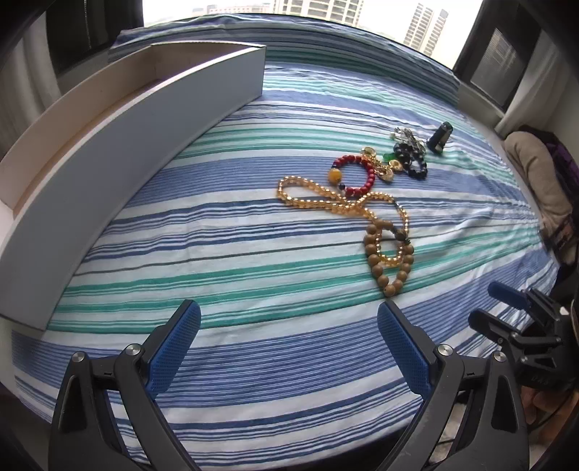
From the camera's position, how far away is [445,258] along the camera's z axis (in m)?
0.230

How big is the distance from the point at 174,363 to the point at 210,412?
10.0 cm

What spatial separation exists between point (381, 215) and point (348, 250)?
0.226ft

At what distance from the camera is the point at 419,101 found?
1.585 ft

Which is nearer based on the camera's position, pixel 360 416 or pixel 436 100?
pixel 360 416

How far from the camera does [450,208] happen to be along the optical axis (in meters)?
0.274

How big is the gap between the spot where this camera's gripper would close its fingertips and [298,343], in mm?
64

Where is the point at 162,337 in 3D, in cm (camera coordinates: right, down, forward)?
(-5.3, 4.1, 7.7)

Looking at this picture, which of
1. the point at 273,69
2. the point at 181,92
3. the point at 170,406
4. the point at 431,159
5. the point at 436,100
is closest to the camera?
the point at 170,406

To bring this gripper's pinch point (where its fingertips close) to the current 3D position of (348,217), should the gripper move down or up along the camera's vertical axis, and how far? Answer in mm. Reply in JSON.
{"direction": "up", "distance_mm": 58}

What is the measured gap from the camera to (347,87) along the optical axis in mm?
422

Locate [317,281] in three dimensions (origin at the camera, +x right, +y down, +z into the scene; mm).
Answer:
(27, 37, 198)

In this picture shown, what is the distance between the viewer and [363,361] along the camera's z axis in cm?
16.7

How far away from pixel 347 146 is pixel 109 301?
35.2cm

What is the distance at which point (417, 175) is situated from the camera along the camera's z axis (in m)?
0.291

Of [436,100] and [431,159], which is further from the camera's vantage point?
[436,100]

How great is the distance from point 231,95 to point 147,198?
0.191 meters

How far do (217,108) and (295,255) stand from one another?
234 millimetres

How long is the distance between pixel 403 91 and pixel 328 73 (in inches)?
9.72

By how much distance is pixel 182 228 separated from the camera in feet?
0.667

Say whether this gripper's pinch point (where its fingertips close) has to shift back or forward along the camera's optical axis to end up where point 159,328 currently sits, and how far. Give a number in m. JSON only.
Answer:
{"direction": "back", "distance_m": 0.048}

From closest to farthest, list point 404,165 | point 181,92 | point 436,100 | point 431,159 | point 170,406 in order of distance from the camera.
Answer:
1. point 170,406
2. point 181,92
3. point 404,165
4. point 431,159
5. point 436,100

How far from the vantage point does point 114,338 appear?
141mm

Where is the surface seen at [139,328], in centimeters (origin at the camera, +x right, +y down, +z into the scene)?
(-12.9, 7.7, 15.2)

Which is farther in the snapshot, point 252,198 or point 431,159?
point 431,159

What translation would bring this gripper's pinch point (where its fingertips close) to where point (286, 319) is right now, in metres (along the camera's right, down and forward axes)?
(0.000, 0.032, 0.048)

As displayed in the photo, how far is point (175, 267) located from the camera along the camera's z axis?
184mm
